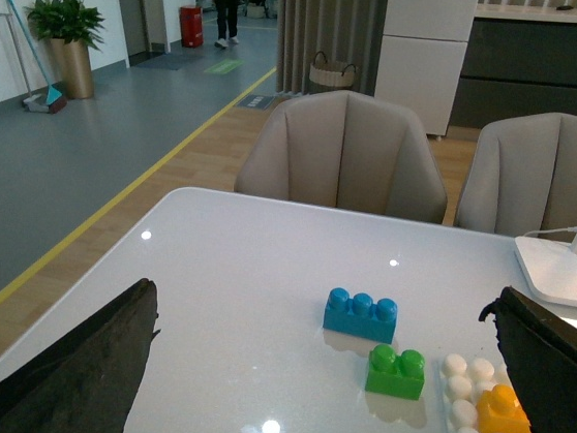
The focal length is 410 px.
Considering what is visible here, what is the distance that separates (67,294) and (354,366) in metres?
0.442

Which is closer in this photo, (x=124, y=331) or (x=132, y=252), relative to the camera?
(x=124, y=331)

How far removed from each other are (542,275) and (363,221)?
0.327 metres

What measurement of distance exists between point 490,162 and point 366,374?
577mm

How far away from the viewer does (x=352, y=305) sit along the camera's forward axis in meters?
0.557

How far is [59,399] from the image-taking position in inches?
2.55

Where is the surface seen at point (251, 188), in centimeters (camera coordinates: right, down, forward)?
(-8.5, -6.4, 95.0)

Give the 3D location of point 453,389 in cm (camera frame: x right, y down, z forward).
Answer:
(19.5, 20.4, 49.0)

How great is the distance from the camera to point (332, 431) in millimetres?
455

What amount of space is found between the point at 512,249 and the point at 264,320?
49.3 centimetres

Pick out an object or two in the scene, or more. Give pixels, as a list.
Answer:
- yellow block [503, 413]

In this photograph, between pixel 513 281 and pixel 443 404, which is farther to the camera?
pixel 513 281

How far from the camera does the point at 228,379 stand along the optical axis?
50.9 cm

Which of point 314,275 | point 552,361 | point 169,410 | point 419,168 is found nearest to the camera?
point 552,361

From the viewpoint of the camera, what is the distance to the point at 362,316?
54.5cm

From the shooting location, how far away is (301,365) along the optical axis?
52.9 cm

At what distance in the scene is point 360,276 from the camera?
690 millimetres

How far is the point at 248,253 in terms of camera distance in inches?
29.06
